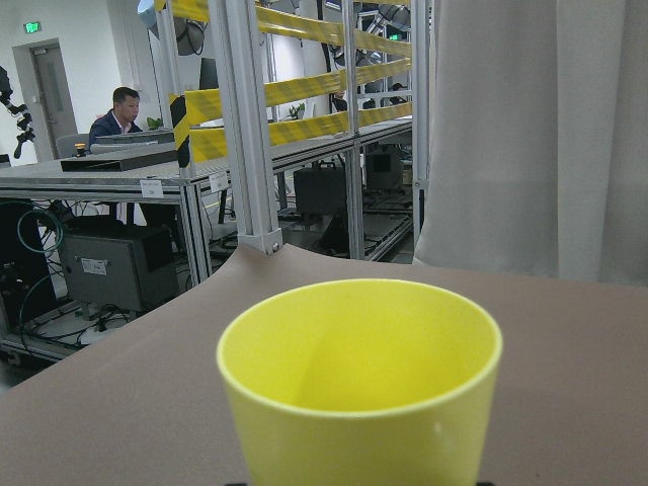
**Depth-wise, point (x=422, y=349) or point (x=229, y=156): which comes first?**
point (x=422, y=349)

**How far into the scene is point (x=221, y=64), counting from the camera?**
417 millimetres

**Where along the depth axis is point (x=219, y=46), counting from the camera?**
411 millimetres

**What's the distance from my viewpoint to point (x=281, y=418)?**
100 millimetres

